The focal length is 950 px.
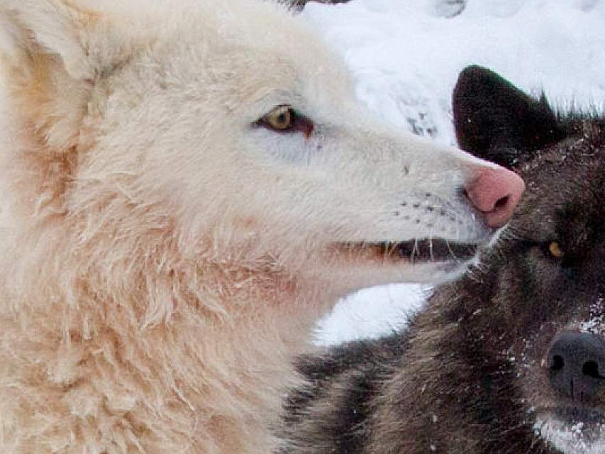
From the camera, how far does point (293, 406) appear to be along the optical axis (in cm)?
390

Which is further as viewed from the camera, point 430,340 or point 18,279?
point 430,340

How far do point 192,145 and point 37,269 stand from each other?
0.48m

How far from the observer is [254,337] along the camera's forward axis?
97.9 inches

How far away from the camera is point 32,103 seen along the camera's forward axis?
231 centimetres

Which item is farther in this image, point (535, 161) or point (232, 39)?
point (535, 161)

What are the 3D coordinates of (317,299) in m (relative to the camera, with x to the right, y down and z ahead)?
(0.04, 0.19, 2.52)

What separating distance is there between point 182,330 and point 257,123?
1.80 feet

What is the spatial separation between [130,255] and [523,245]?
4.37 ft

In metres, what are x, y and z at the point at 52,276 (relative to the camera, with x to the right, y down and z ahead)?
(-0.59, 0.12, 2.34)

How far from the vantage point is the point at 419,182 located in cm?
236

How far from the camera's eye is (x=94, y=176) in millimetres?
2303

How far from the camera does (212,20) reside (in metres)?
2.47

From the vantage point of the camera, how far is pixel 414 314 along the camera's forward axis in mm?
3549

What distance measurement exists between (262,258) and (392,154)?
43cm

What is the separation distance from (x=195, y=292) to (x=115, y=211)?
0.28 m

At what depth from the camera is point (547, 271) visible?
9.74 ft

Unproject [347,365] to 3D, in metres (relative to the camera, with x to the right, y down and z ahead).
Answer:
(0.19, 0.59, 4.04)

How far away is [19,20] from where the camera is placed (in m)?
2.20

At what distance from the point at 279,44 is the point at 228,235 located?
52cm

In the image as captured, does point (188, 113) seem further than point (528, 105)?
No
